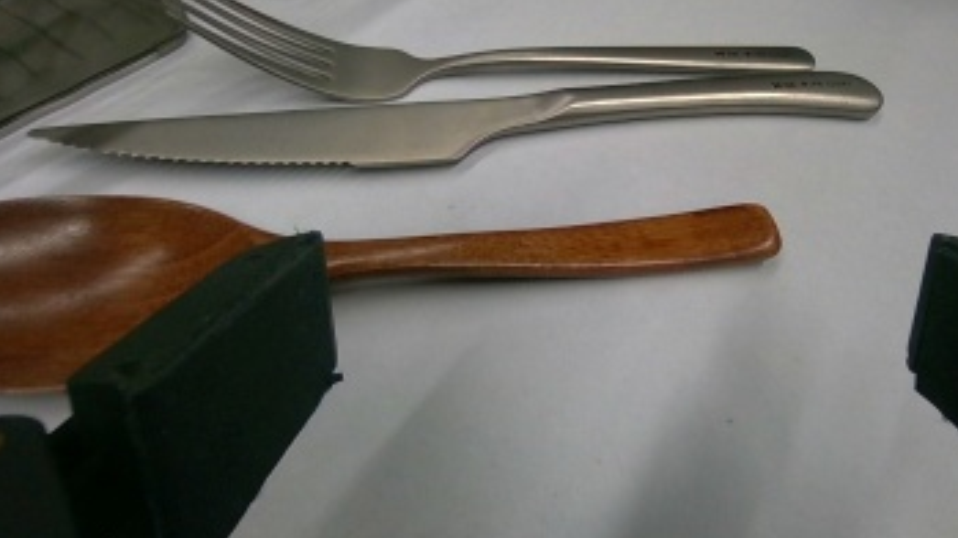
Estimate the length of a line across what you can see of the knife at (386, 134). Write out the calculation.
Physical span ≈ 21.1 cm
Edge pixels: (118, 154), (879, 98)
Span in pixels = sqrt((879 - 118)^2 + (154 - 98)^2) = 763 px
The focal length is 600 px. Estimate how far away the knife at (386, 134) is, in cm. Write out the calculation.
Depth = focal length * physical span / span in pixels = 600 * 21.1 / 763 = 16.6 cm
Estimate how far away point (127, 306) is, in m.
0.108
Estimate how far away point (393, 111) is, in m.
0.158
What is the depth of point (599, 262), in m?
0.135
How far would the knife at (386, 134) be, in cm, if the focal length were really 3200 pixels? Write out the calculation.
Depth = focal length * physical span / span in pixels = 3200 * 21.1 / 763 = 88.5 cm
